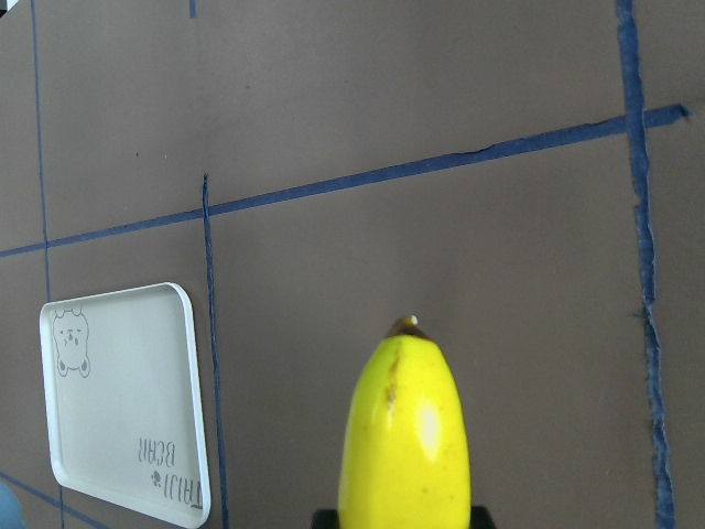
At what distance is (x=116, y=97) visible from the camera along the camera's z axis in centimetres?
64.3

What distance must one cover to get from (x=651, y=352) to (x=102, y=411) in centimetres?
65.6

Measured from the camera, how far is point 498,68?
340mm

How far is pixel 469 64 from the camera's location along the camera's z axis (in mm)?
353

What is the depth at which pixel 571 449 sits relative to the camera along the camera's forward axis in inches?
12.55

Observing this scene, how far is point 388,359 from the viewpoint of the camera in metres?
0.149

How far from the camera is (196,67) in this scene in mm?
541

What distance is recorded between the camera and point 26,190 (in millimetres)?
821

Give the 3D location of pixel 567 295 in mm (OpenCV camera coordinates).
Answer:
(133, 21, 318)

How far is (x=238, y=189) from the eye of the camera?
19.89 inches

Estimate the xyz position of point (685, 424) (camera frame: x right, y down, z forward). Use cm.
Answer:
(18.4, 9.0, 28.1)

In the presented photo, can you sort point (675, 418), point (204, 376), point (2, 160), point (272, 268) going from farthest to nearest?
1. point (2, 160)
2. point (204, 376)
3. point (272, 268)
4. point (675, 418)

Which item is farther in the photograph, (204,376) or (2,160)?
(2,160)

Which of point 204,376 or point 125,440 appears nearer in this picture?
point 204,376

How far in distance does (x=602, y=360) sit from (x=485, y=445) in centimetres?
10.1

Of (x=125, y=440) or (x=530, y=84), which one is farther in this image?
(x=125, y=440)

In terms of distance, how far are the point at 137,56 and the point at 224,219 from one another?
25.7 cm

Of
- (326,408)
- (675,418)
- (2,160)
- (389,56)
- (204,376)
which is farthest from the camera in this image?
(2,160)

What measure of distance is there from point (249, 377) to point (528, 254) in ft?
0.986

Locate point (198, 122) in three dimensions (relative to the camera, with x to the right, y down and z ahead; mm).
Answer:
(-165, -149, 541)

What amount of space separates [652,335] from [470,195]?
14.1 cm

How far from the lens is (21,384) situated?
2.808 feet

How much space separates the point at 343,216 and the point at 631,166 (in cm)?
21.5
